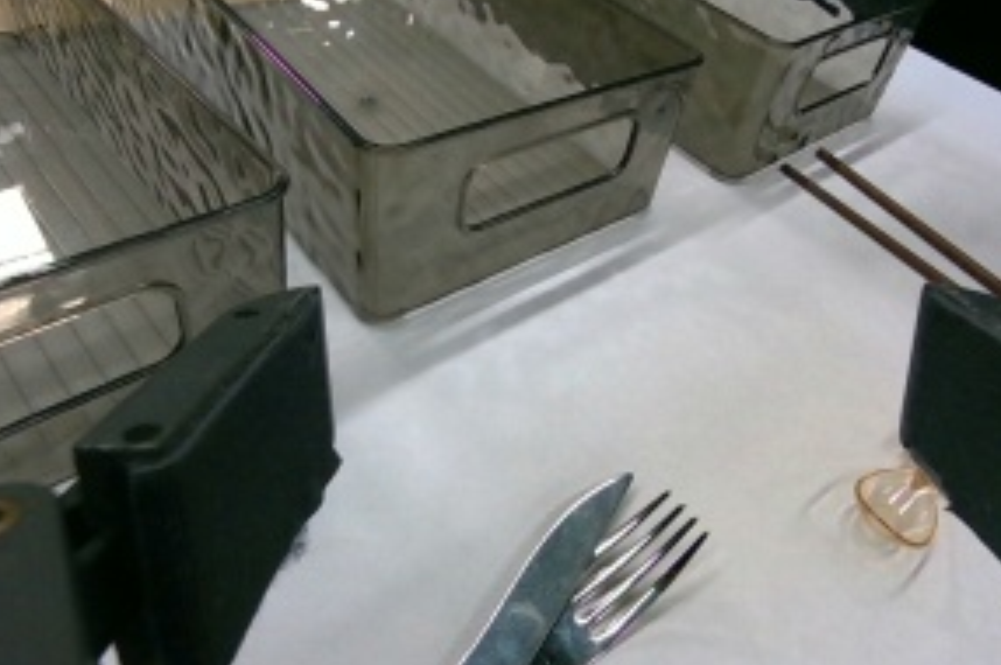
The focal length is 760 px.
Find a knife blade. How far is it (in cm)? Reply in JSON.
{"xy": [537, 596], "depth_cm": 20.4}
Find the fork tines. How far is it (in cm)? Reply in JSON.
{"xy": [624, 568], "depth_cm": 22.0}
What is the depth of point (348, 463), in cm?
22.9
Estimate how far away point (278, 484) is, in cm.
8.1
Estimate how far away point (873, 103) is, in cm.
44.7
